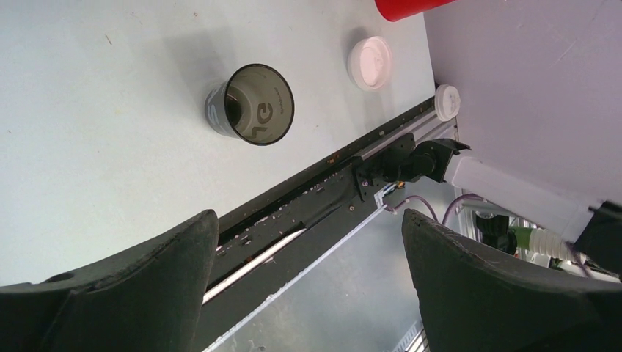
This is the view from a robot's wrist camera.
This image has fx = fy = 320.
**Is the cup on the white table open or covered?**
The cup is open at the top.

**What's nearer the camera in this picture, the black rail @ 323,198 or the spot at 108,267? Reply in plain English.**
I'd say the spot at 108,267.

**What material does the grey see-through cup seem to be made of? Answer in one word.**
Plastic

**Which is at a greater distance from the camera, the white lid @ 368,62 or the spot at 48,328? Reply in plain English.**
The farther one is the white lid @ 368,62.

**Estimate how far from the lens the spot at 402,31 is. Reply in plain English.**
It's 653 millimeters away.

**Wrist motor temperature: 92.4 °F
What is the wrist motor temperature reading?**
The wrist motor temperature reads 92.4 °F.

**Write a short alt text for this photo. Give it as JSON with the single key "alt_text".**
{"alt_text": "View past two dark gripper fingers of a white table with a grey cup, a round white object and part of a red object, beside a black rail."}

